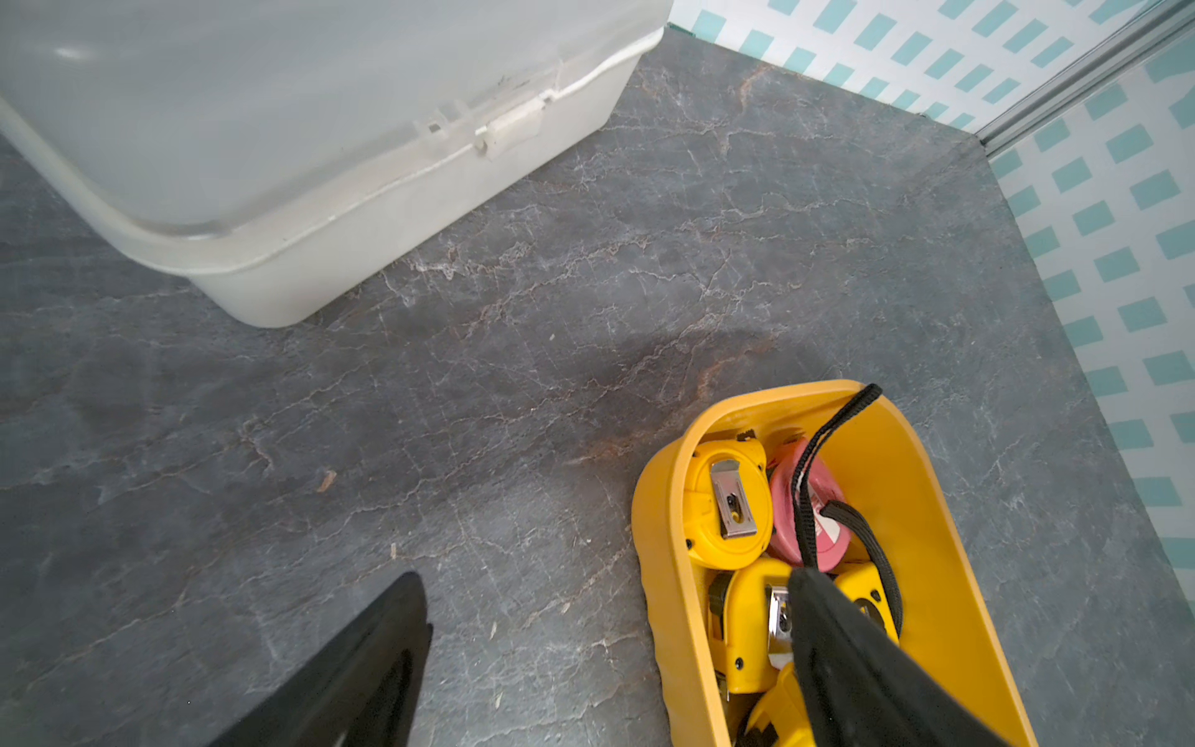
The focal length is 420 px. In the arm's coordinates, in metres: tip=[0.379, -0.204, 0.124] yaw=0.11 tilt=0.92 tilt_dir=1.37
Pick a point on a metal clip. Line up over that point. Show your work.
Metal clip: at (724, 473)
Where the gripper would land: (512, 572)
Error right in the image ≈ 0.096 m
Error up in the image ≈ 0.043 m
Image right, in the arm's axes = (cos(yaw), sin(yaw)) = (cos(0.11), sin(0.11)) = (0.994, 0.110)
Image up, in the arm's axes = (-sin(yaw), cos(yaw)) = (-0.110, 0.994)
Move = error right × image right + error up × image up = 0.096 × (0.994, 0.110) + 0.043 × (-0.110, 0.994) = (0.091, 0.053) m
Goal = tip + move = (0.379, -0.204) + (0.091, 0.053) = (0.470, -0.151) m
Distance to move = √(0.091² + 0.053²) = 0.105 m
Lined up already (within 0.02 m)? 0.105 ≥ 0.02, so no
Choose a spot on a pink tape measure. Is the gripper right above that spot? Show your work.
Pink tape measure: at (823, 488)
Where the gripper would land: (512, 572)
Error right in the image ≈ 0.173 m
Error up in the image ≈ 0.039 m
Image right, in the arm's axes = (cos(yaw), sin(yaw)) = (cos(0.11), sin(0.11)) = (0.994, 0.110)
Image up, in the arm's axes = (-sin(yaw), cos(yaw)) = (-0.110, 0.994)
Move = error right × image right + error up × image up = 0.173 × (0.994, 0.110) + 0.039 × (-0.110, 0.994) = (0.168, 0.058) m
Goal = tip + move = (0.379, -0.204) + (0.168, 0.058) = (0.547, -0.146) m
Distance to move = √(0.168² + 0.058²) = 0.178 m
Lined up (within 0.02 m)? 0.178 ≥ 0.02, so no
